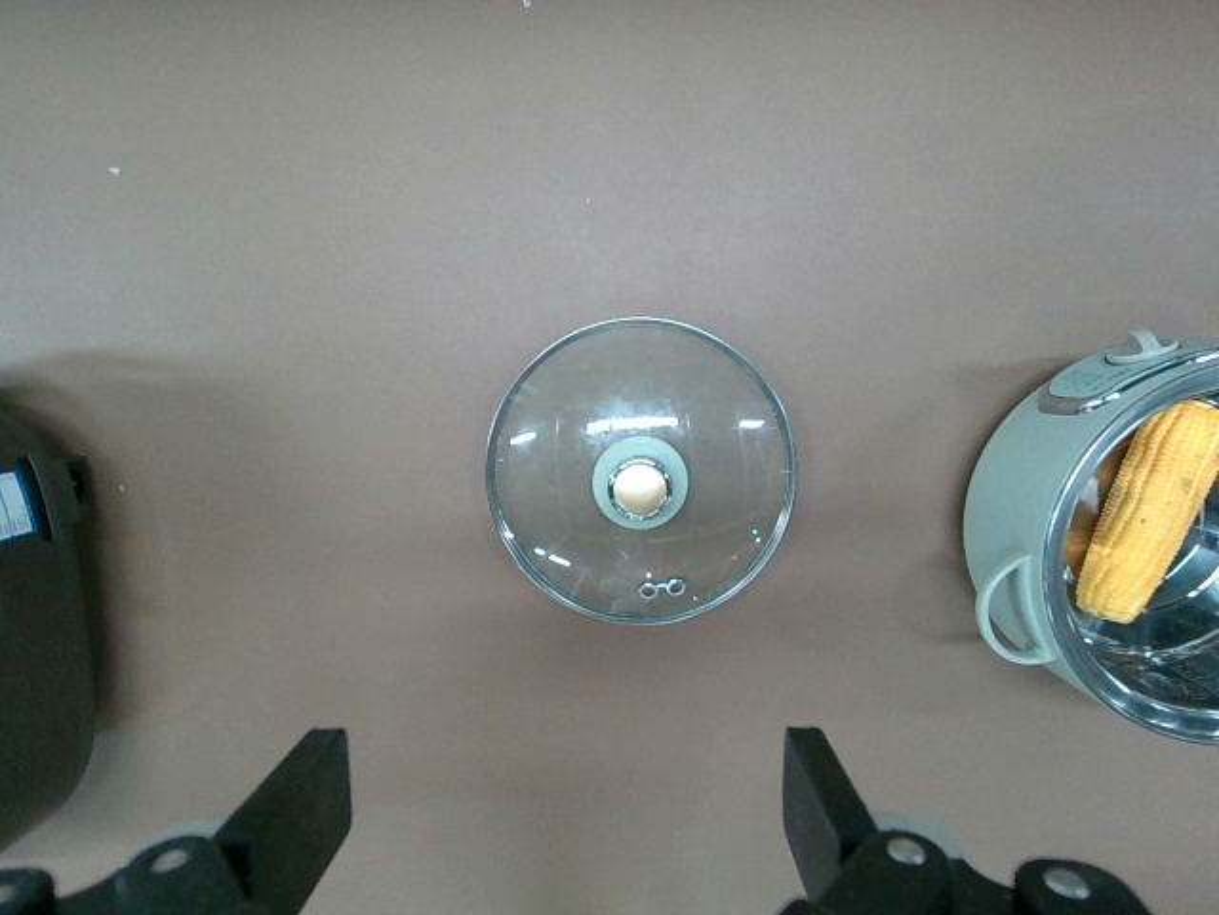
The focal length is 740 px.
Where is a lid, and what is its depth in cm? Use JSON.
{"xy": [642, 471], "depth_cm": 56.2}
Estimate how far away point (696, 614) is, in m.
0.591
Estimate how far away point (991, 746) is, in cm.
60.6
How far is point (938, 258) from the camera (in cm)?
54.1
